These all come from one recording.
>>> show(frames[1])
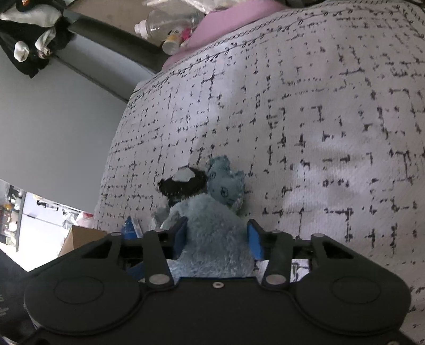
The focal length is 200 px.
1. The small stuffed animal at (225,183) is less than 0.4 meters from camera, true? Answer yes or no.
Yes
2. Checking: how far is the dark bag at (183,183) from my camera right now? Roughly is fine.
0.22 meters
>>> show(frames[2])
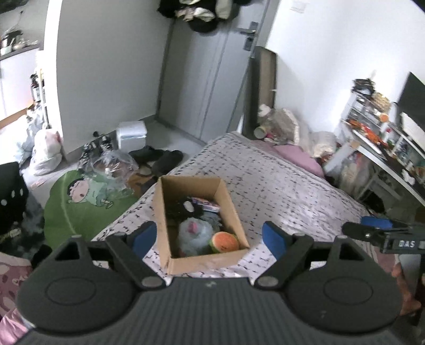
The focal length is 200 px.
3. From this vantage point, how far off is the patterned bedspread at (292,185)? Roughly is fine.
0.68 meters
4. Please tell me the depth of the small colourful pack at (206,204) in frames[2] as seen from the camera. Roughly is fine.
0.47 meters
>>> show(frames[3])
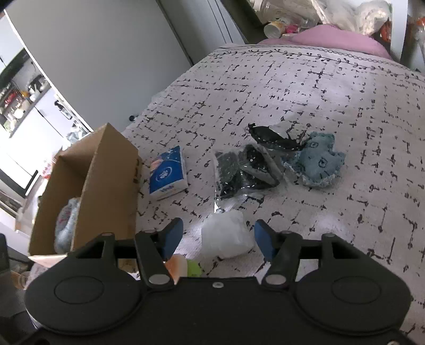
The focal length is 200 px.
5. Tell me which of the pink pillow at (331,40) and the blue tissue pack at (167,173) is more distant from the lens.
The pink pillow
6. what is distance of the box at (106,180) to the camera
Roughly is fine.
0.22 meters
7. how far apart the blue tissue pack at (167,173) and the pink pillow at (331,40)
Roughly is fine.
0.48 meters
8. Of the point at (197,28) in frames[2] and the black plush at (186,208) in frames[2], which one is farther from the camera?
The point at (197,28) in frames[2]
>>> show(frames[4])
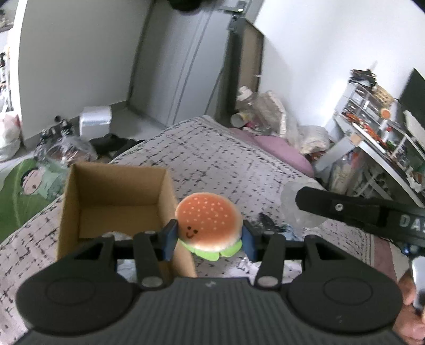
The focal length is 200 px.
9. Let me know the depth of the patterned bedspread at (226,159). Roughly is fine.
0.54 meters
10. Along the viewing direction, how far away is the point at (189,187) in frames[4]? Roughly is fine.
0.43 meters
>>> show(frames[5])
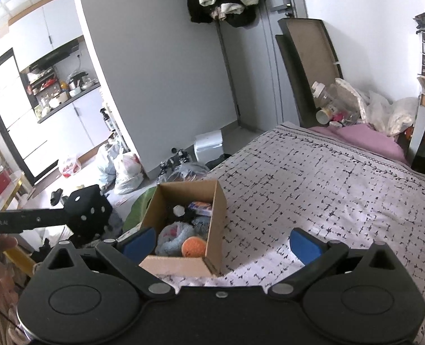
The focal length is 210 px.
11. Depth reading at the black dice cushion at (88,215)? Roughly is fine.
1.10 meters
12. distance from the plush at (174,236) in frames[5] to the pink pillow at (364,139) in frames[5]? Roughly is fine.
0.65 meters
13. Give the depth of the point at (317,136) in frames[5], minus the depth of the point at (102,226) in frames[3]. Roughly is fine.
0.44 meters
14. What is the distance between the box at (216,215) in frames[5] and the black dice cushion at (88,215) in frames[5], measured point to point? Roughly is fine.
1.04 meters
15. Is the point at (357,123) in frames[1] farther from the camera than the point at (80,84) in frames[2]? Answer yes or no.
No
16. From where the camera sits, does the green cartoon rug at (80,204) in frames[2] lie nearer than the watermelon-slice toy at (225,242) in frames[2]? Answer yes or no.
No
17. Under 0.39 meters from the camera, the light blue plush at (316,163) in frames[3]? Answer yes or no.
Yes
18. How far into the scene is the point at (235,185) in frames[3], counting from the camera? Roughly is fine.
0.20 meters
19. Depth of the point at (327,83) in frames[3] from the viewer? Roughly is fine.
0.26 meters
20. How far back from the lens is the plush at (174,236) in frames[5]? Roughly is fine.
0.42 meters
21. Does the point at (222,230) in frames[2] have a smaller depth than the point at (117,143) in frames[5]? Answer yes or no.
Yes
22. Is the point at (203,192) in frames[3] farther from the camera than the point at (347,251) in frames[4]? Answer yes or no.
No
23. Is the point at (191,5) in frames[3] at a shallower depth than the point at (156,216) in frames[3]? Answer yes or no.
No
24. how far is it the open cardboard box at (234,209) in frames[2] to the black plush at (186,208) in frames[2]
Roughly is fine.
0.10 meters
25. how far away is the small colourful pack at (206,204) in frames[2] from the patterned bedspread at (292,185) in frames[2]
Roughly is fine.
0.38 meters
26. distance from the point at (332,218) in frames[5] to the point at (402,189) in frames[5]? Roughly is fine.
0.22 meters
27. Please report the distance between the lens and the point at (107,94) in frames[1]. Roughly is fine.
1.29 meters
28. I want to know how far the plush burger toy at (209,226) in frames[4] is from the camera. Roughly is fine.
0.13 meters
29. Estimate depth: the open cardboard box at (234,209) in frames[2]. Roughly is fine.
0.42 meters
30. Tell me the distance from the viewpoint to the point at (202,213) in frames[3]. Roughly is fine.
0.22 meters
